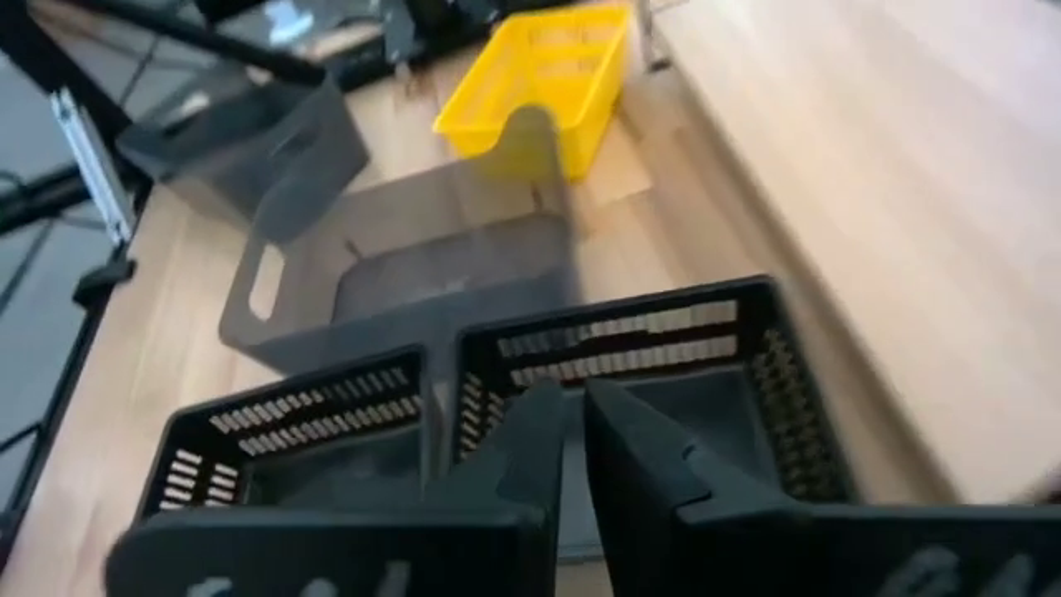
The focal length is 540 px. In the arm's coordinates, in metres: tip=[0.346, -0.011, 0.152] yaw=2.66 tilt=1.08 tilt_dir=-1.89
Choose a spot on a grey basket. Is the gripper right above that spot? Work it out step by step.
Grey basket: pixel (413, 264)
Going straight down, the gripper lands at: (660, 580)
Offset right in the image ~ -0.143 m
Offset up in the image ~ 0.216 m
Image right, in the arm's axes = (cos(yaw), sin(yaw)) = (cos(2.66), sin(2.66)) = (-0.886, 0.463)
Image up, in the arm's axes = (-sin(yaw), cos(yaw)) = (-0.463, -0.886)
Move = offset right * image right + offset up * image up = -0.143 * (-0.886, 0.463) + 0.216 * (-0.463, -0.886) = (0.027, -0.258) m
Target = tip + move = (0.346, -0.011) + (0.027, -0.258) = (0.373, -0.269) m
Length of the move = sqrt(0.027**2 + (-0.258)**2) = 0.259 m
Lined up (within 0.02 m)? 0.259 >= 0.02, so no
